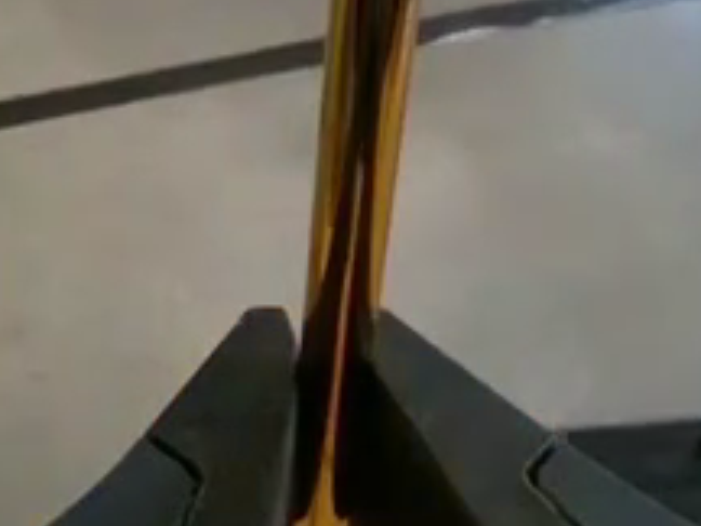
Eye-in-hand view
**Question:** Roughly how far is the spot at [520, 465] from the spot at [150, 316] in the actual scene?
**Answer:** Around 1.45 m.

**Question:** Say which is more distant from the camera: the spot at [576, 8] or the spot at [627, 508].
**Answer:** I'd go with the spot at [576, 8].

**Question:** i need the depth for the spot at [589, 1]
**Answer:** Close to 2.03 m.

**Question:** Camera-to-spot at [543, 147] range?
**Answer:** 1.77 m from the camera.

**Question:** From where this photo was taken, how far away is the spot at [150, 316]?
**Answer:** Close to 1.49 m.

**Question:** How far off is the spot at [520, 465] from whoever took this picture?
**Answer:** Looks like 0.07 m.

